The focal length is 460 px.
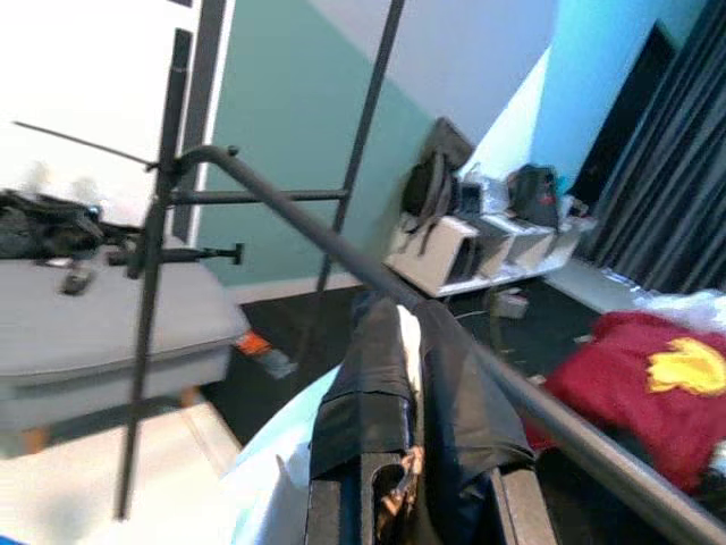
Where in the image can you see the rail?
(330, 244)

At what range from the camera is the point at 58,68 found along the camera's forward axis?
1094 millimetres

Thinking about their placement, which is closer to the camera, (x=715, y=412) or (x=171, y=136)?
(x=171, y=136)

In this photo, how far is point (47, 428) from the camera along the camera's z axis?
1.088 meters

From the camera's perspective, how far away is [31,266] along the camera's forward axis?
1.077m

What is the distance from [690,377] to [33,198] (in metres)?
1.753

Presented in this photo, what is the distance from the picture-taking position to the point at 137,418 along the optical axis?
678 millimetres

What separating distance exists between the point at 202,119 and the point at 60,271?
1.945 feet

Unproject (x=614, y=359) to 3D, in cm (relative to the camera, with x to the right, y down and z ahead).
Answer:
(70.1, 25.6, 126.8)

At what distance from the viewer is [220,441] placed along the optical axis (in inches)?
48.67

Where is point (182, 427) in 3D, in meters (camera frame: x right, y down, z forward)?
(-0.484, 0.434, 1.241)

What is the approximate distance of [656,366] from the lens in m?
1.251

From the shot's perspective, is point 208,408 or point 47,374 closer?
point 47,374

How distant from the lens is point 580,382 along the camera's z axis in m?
1.230

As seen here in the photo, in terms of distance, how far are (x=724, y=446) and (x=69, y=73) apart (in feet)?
5.725

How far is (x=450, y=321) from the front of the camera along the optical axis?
0.318 feet

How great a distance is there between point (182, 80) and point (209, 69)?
0.951m
